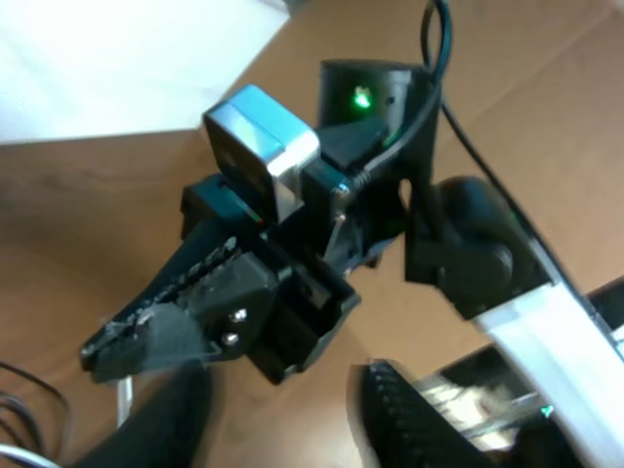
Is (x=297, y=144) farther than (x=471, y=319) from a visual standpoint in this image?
No

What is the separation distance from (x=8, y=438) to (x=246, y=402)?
0.337 metres

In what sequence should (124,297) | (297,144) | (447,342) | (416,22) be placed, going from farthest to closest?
(447,342)
(416,22)
(124,297)
(297,144)

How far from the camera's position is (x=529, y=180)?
83.0 cm

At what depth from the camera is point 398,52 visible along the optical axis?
2.773 feet

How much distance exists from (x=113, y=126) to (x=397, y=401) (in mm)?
836

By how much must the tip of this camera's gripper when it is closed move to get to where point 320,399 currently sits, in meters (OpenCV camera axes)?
(0.022, 0.284, 0.715)

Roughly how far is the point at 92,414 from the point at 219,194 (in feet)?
1.382

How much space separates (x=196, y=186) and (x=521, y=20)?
0.792 meters

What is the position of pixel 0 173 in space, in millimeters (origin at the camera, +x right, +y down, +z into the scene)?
(-443, -86, 570)

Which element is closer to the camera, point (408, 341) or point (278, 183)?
point (278, 183)

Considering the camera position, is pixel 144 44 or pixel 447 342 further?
pixel 447 342

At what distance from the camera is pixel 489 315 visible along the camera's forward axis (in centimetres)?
26.2

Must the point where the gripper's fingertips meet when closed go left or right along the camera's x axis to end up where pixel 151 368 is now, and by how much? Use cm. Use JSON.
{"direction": "left", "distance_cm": 6.1}

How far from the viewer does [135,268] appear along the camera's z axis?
2.160 ft

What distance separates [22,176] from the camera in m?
0.596

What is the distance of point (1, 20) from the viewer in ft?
1.446

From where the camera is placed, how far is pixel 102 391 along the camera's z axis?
1.657 ft

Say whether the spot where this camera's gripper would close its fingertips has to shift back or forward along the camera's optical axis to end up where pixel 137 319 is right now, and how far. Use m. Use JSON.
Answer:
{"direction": "forward", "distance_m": 0.070}

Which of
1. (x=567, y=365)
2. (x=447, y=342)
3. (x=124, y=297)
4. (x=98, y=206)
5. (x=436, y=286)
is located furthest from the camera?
(x=447, y=342)

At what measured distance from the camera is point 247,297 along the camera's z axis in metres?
0.180

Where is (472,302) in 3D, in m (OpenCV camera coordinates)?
(0.094, 0.040, 0.255)

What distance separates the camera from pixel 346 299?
0.192 metres

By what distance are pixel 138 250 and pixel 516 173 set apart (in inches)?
28.04

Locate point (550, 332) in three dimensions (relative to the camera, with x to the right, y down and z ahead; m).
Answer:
(0.146, 0.060, 0.266)

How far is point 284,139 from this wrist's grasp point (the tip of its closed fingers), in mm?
87

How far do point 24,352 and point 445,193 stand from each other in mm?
487
